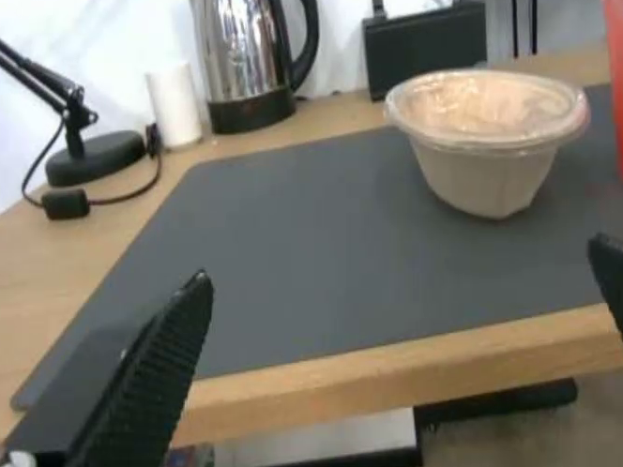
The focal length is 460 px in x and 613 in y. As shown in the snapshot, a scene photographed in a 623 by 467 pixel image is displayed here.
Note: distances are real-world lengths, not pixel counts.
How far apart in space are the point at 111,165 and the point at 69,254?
25.6cm

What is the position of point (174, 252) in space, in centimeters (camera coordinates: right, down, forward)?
(-12.7, 1.4, 45.4)

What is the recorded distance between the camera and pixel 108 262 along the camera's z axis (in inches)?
18.61

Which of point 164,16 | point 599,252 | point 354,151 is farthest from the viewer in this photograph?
point 164,16

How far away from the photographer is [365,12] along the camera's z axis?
2.810 feet

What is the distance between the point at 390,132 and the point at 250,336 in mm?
367

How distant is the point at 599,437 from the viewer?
1.203 meters

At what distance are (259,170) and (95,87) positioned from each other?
0.528 m

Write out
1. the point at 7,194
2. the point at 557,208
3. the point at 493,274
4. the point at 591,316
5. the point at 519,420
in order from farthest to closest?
1. the point at 519,420
2. the point at 7,194
3. the point at 557,208
4. the point at 493,274
5. the point at 591,316

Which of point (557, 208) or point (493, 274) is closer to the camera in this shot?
point (493, 274)

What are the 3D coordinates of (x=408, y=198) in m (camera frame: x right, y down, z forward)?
(0.095, -0.025, 0.442)

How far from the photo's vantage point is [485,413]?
1.350 meters

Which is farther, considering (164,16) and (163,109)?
(164,16)

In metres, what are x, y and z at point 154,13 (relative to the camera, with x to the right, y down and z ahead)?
(-0.291, -0.310, 0.903)

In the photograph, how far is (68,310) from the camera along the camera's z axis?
0.410m

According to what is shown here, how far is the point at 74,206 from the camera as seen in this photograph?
60.0 cm

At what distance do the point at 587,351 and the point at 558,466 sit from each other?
43.94 inches

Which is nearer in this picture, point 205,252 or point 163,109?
point 205,252

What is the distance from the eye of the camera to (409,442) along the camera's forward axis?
4.246 ft

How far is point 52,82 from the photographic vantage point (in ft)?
2.438

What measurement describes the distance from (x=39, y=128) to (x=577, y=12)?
8.914 feet

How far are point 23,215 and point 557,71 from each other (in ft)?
2.691

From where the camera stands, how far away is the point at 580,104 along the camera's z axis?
13.05 inches
